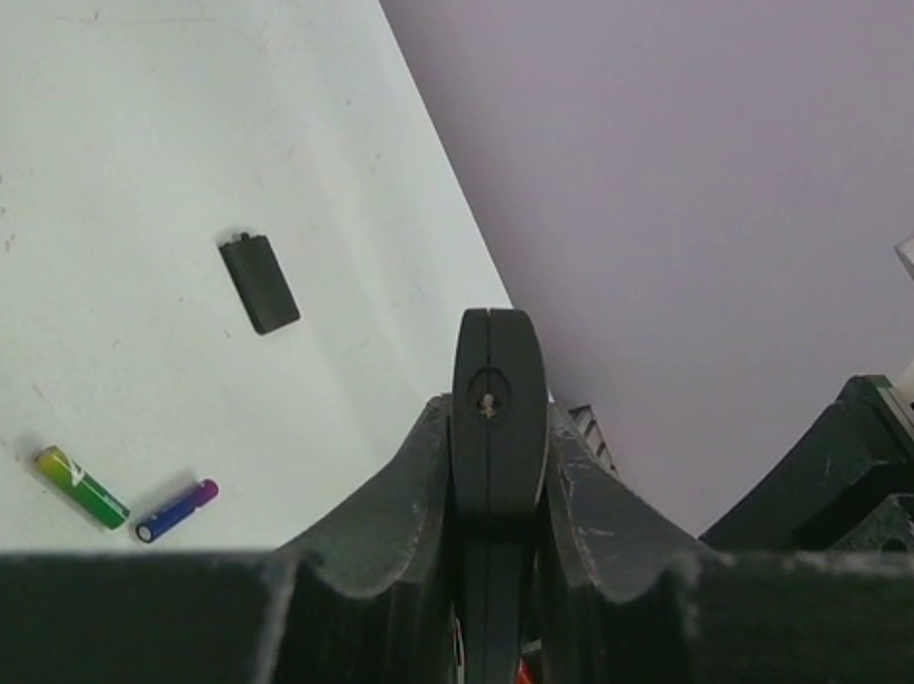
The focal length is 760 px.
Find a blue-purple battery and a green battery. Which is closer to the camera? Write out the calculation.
Blue-purple battery: pixel (174, 513), depth ≈ 33.9 cm
Green battery: pixel (70, 480), depth ≈ 30.2 cm
Depths: 30.2 < 33.9
Answer: green battery
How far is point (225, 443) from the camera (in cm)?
38.8
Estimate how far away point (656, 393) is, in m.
0.821
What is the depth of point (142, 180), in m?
0.394
